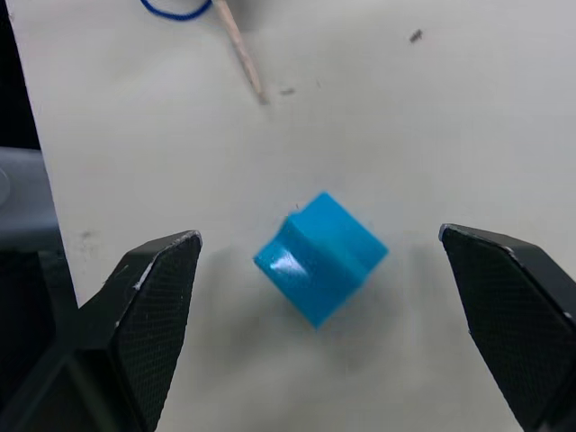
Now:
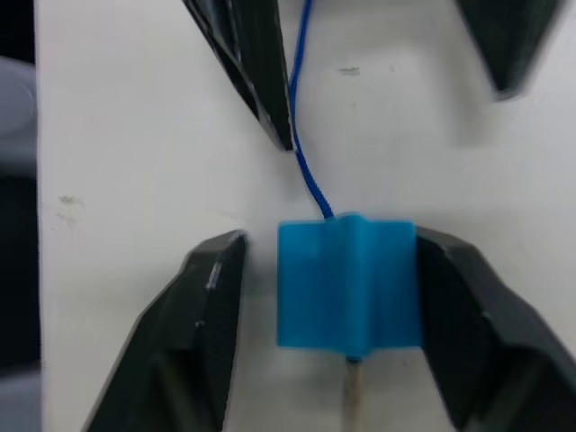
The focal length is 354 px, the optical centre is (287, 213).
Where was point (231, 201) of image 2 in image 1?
[212, 202]
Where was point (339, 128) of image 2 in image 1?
[282, 131]
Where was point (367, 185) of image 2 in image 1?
[312, 168]
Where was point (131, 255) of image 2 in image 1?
hidden
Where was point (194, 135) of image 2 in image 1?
[172, 159]
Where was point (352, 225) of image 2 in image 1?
moved
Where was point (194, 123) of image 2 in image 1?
[170, 151]
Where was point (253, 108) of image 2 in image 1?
moved
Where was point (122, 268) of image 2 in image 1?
hidden
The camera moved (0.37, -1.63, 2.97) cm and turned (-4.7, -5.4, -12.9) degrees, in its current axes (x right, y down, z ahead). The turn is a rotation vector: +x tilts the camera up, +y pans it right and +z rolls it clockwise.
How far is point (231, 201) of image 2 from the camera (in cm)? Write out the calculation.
In image 1: (212, 202)
Lens distortion: small
Without the rotation = (212, 202) rotated by (4.7, 5.4, 12.9) degrees = (253, 161)
Shift in y = 161 − 201 = -40 px
Pixels from centre = 161 − 213 = -52 px
Depth = (focal length × move down − pixels from centre × move ahead) ÷ shift = (354 × (-1.63) − (-52) × 2.97) ÷ (-40) = (-577.02 − (-154.44)) ÷ (-40) = -422.58 ÷ (-40) = 10.6 cm
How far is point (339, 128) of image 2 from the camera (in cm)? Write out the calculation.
In image 1: (282, 131)
Lens distortion: small
Without the rotation = (282, 131) rotated by (4.7, 5.4, 12.9) degrees = (338, 104)
Shift in y = 104 − 128 = -24 px
Pixels from centre = 104 − 213 = -109 px
Depth = (focal length × move down − pixels from centre × move ahead) ÷ shift = (354 × (-1.63) − (-109) × 2.97) ÷ (-24) = (-577.02 − (-323.73)) ÷ (-24) = -253.29 ÷ (-24) = 10.6 cm
